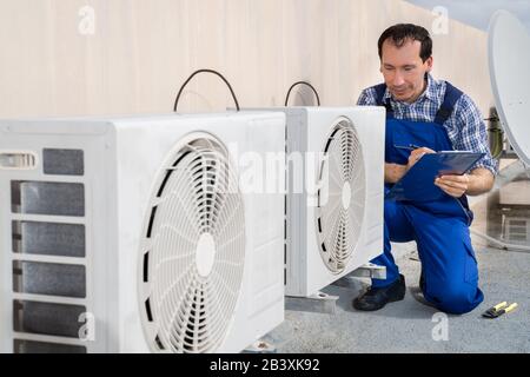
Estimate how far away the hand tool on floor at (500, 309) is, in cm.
316.0
